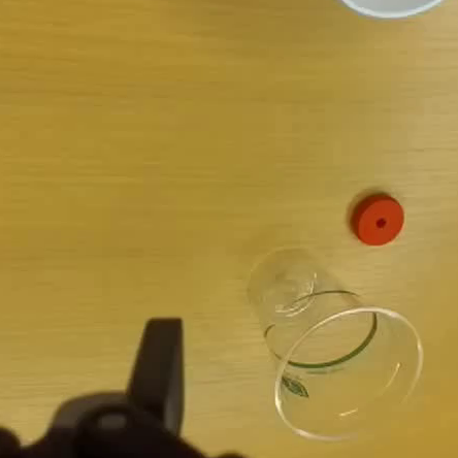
The camera is separated from the orange disc located at x=378, y=216 by 52.1 cm.
The width of the orange disc located at x=378, y=216 is 3.7 cm.
